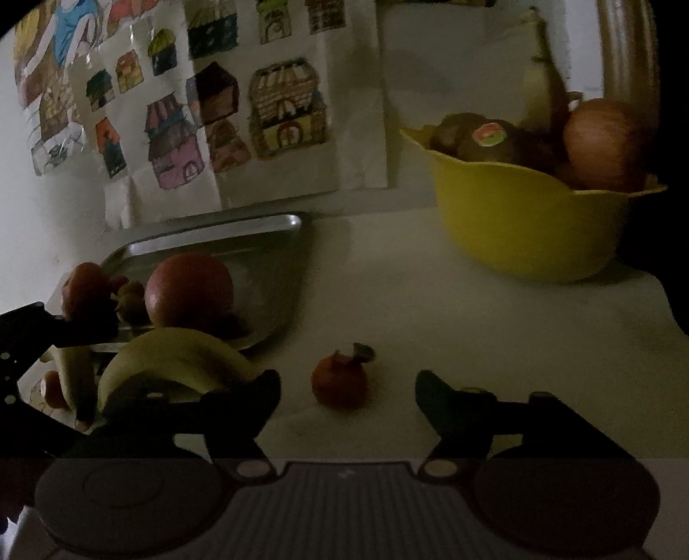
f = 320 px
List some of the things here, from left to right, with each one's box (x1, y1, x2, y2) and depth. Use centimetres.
1. red round fruit: [62, 262, 111, 320], 25.2 cm
2. paper with house drawings: [68, 0, 387, 229], 27.1 cm
3. silver metal tray: [92, 214, 310, 352], 31.1 cm
4. yellow banana: [98, 328, 259, 416], 16.9 cm
5. red round fruit: [145, 254, 234, 334], 19.7 cm
6. red round fruit: [311, 353, 368, 409], 15.9 cm
7. yellow bowl: [401, 126, 665, 282], 17.3 cm
8. yellow banana: [521, 8, 569, 138], 13.1 cm

